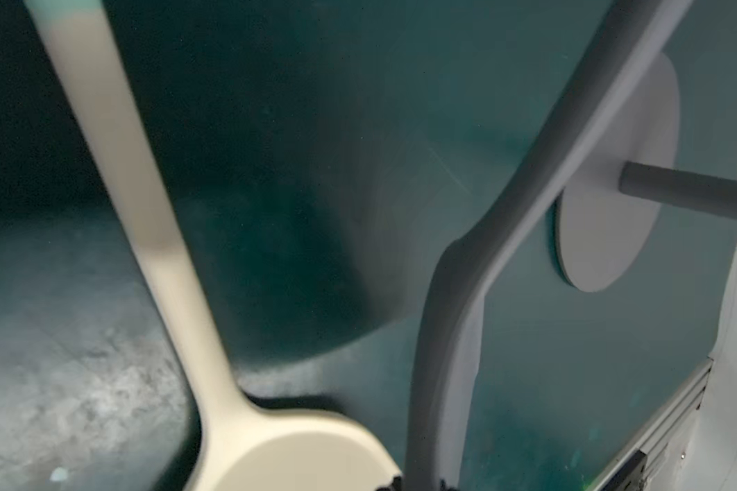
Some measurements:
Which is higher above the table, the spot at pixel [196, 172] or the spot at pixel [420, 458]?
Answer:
The spot at pixel [420, 458]
